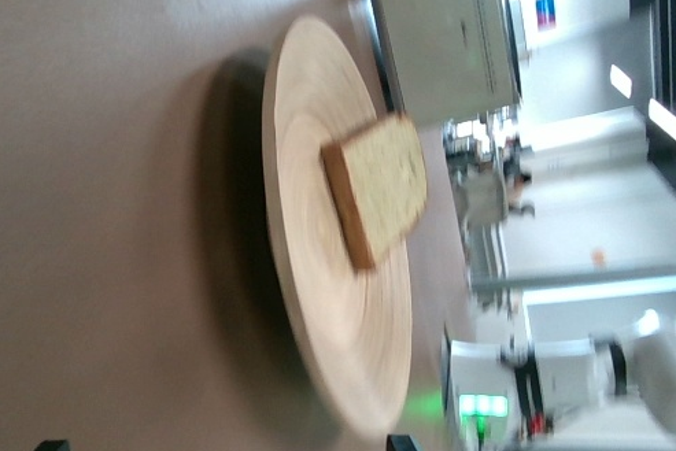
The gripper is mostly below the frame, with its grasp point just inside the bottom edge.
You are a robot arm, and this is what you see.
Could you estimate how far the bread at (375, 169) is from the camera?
around 17.3 inches

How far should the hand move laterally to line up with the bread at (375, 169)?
right 4.0 inches

